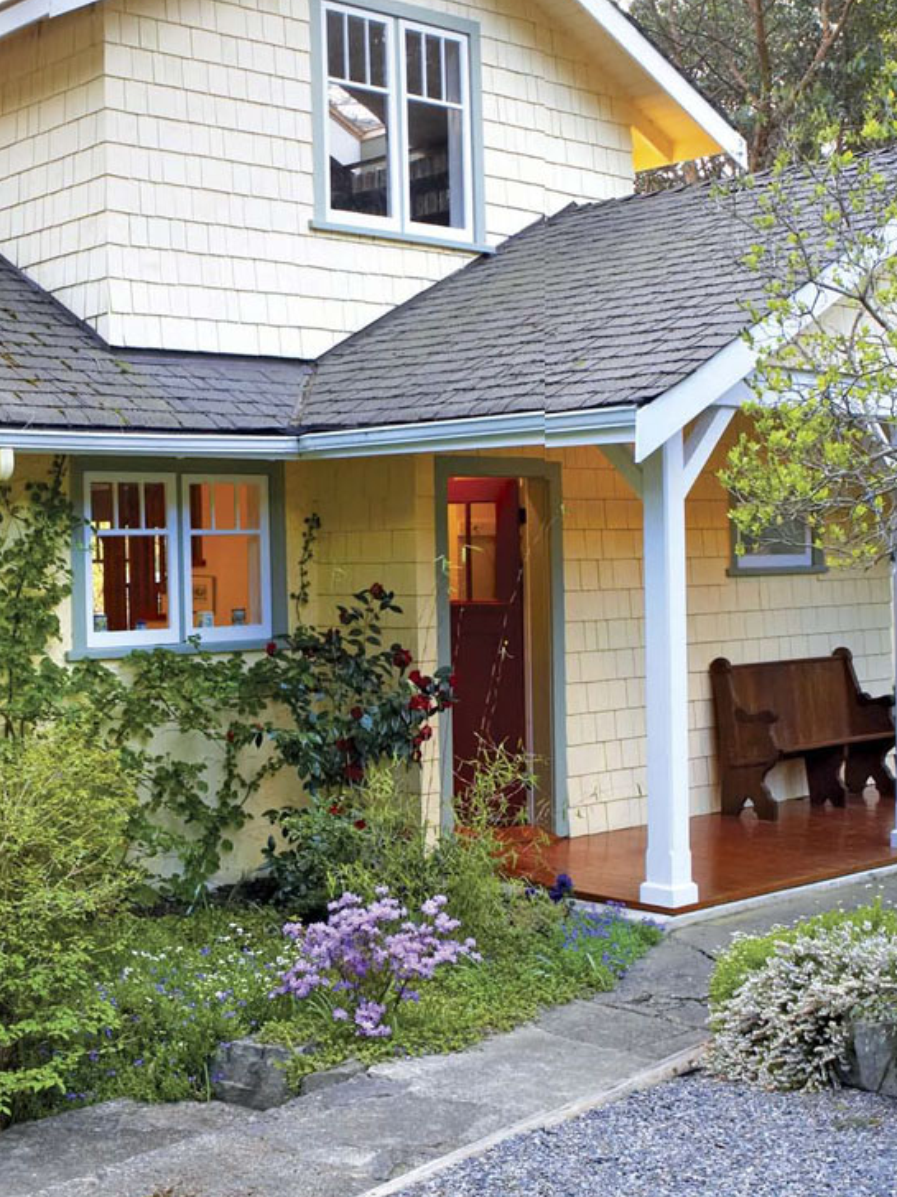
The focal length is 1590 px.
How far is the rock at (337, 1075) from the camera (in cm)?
635.7
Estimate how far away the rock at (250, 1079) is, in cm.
630.9
